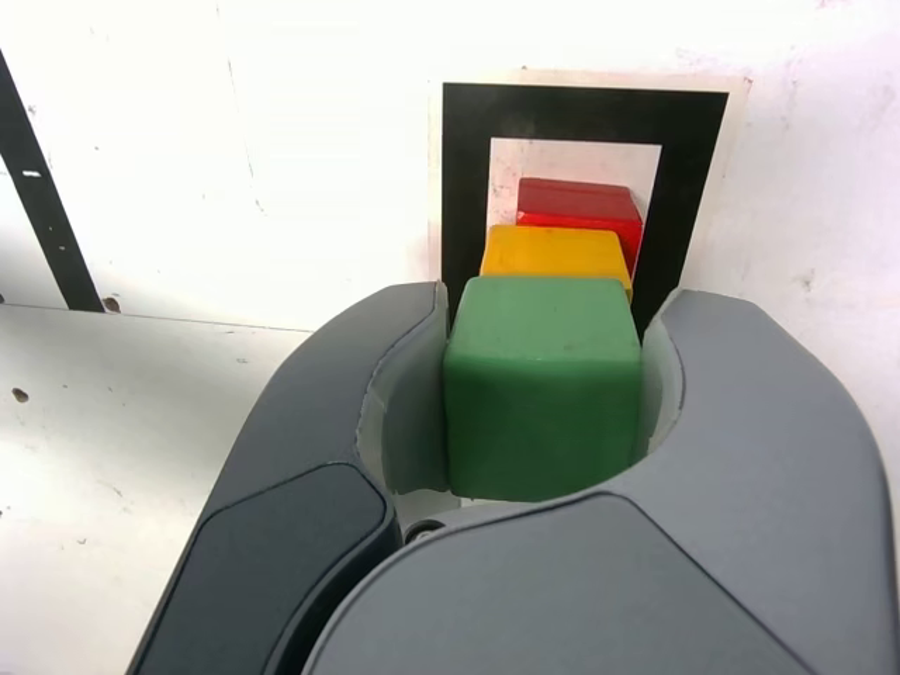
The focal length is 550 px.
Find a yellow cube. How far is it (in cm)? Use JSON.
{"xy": [516, 252], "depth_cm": 15.6}
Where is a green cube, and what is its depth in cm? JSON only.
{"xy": [542, 359], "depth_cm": 10.8}
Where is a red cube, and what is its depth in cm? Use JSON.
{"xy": [549, 203], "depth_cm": 18.3}
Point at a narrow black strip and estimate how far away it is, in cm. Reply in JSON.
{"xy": [76, 277], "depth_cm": 26.1}
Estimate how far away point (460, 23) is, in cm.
18.3
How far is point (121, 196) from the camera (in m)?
0.235
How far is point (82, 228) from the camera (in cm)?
24.6
